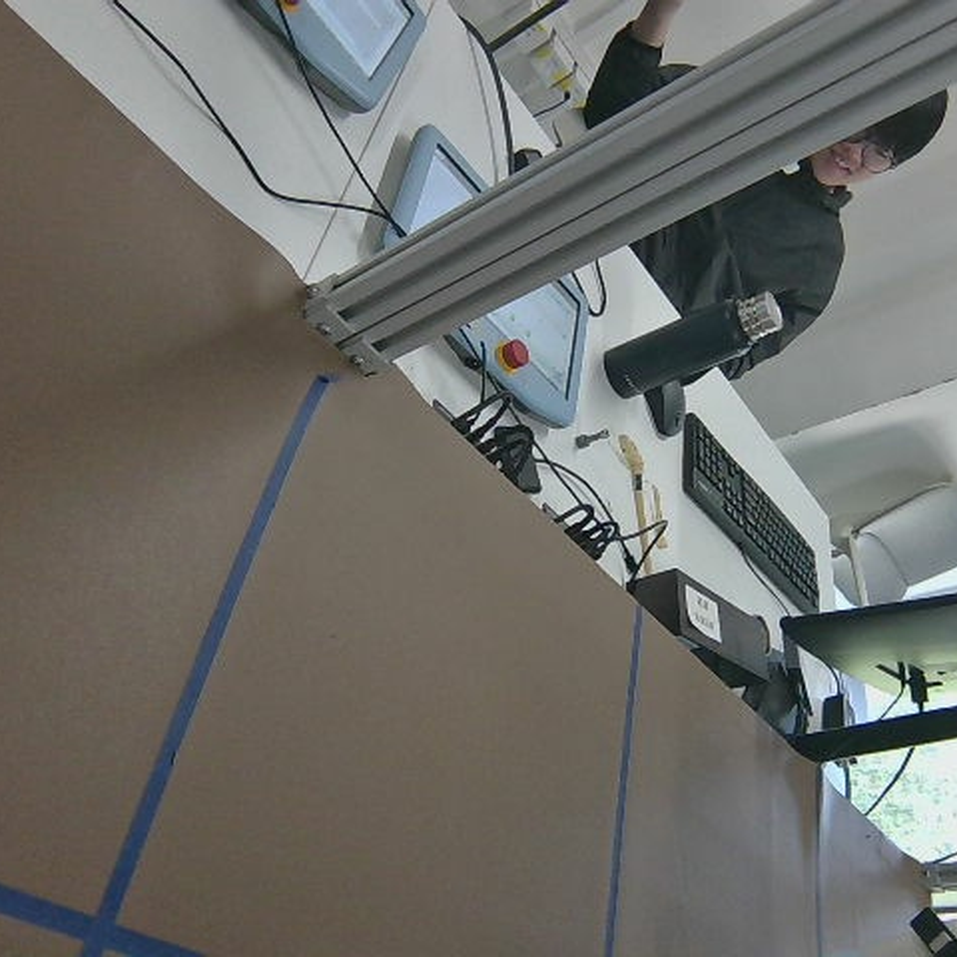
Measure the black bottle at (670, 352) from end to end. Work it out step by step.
Real size ≈ 23.1 cm
Edges: (608, 379), (777, 307)
Size in pixels = √((777 - 608)² + (379 - 307)²) = 184 px
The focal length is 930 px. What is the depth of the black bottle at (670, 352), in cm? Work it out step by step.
Distance = focal length · real size / size in pixels = 930 · 23.1 / 184 = 116.8 cm
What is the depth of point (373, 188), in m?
0.905
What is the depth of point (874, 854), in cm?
120.4
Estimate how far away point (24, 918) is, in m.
0.377
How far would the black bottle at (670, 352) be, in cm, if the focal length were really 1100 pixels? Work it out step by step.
Distance = focal length · real size / size in pixels = 1100 · 23.1 / 184 = 138.1 cm
